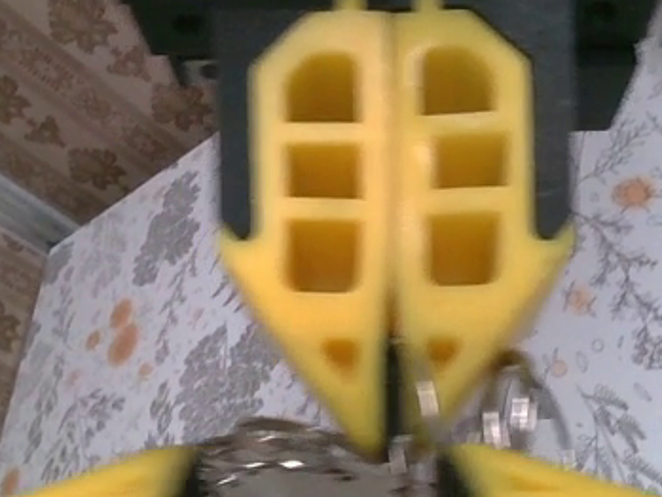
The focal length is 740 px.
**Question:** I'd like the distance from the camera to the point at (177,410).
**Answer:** About 56.1 centimetres

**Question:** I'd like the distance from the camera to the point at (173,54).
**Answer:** About 14.9 centimetres

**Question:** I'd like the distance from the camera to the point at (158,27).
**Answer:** About 14.1 centimetres

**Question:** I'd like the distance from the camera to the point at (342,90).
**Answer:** About 11.0 centimetres

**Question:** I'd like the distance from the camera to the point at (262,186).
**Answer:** About 10.4 centimetres

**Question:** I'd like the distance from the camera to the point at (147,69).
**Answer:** About 76.0 centimetres

